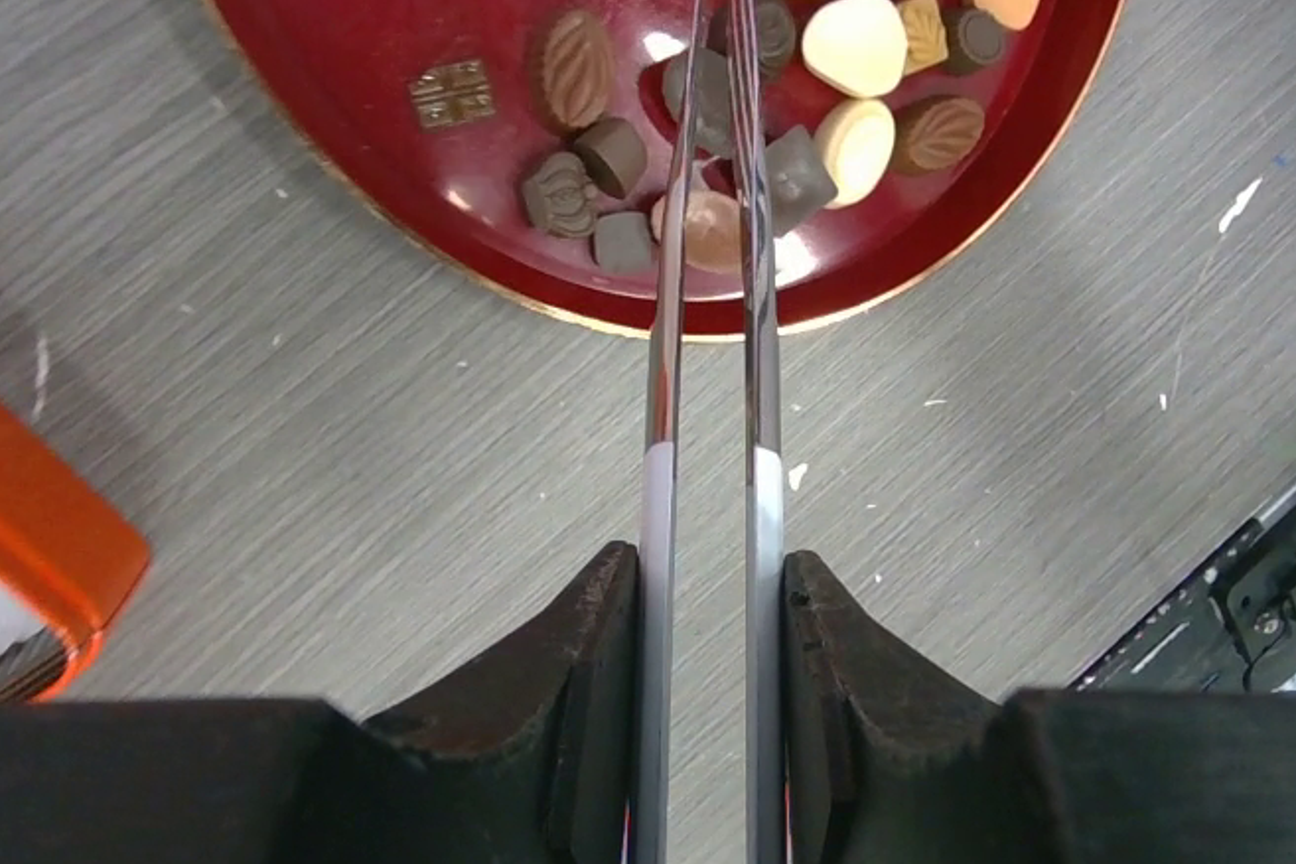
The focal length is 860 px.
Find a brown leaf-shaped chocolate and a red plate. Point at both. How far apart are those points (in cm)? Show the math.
Brown leaf-shaped chocolate: pixel (941, 123), depth: about 29.0 cm
Red plate: pixel (344, 36), depth: about 23.7 cm
Difference across the image: about 18.1 cm
Depth difference = 29.0 - 23.7 = 5.3 cm
Distance = sqrt(difference across the image^2 + depth difference^2) = sqrt(18.1^2 + 5.3^2) = 18.9 cm
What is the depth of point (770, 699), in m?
0.115
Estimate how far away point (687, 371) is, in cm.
30.4
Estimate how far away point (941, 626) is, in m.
0.380
